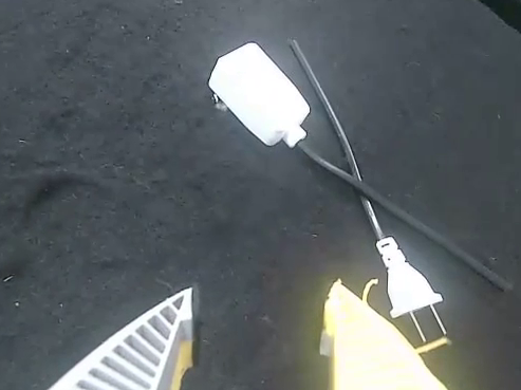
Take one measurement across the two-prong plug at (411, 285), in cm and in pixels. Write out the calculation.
Physical size ≈ 2.3 cm
Endpoints: (391, 303), (424, 276)
Apparent size = √((424 − 391)² + (303 − 276)²) = 43 px
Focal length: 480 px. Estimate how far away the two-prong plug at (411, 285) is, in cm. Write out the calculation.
Depth = focal length × physical size / apparent size = 480 × 2.3 / 43 = 25.7 cm
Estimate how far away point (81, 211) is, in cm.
21.8
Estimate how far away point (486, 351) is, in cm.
24.0
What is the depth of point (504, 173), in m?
0.307
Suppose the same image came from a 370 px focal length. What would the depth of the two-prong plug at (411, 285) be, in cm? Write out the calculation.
Depth = focal length × physical size / apparent size = 370 × 2.3 / 43 = 19.8 cm
